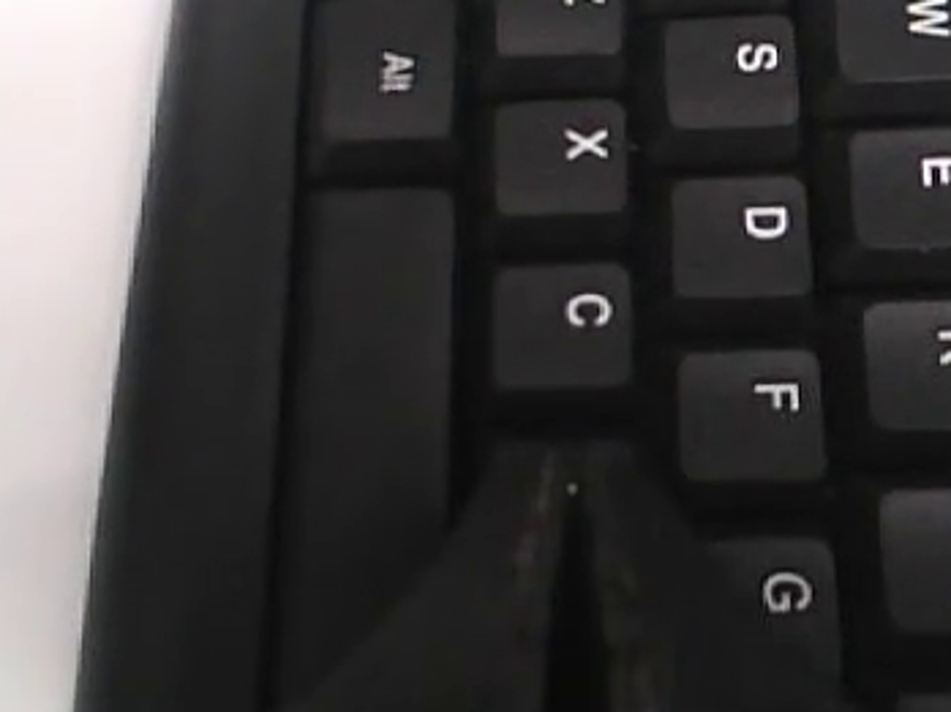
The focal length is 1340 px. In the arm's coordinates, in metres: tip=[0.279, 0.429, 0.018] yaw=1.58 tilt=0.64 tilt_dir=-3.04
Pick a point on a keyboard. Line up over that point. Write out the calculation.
Keyboard: at (837, 75)
Spot straight below the gripper: (574, 624)
Error right in the picture ≈ 0.029 m
Error up in the picture ≈ 0.058 m
Picture right, in the arm's axes = (cos(yaw), sin(yaw)) = (cos(1.58), sin(1.58)) = (-0.009, 1.000)
Picture up, in the arm's axes = (-sin(yaw), cos(yaw)) = (-1.000, -0.009)
Move = error right · picture right + error up · picture up = 0.029 · (-0.009, 1.000) + 0.058 · (-1.000, -0.009) = (-0.058, 0.028) m
New position = tip + move = (0.279, 0.429) + (-0.058, 0.028) = (0.221, 0.457) m
Distance to move = √((-0.058)² + 0.028²) = 0.064 m
Lined up already (within 0.02 m)? 0.064 ≥ 0.02, so no
